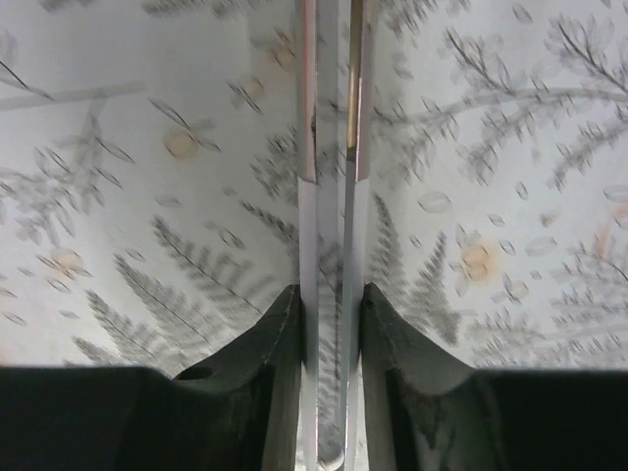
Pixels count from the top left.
Input: Using depth, how far is the point at 401,254 from the point at 353,308?
Output: 0.026 m
Input: Using depth, how far is the point at 324,235 from the point at 34,259?
Output: 0.095 m
Input: Using depth, how far is the point at 112,224 from the point at 313,122?
Output: 0.072 m
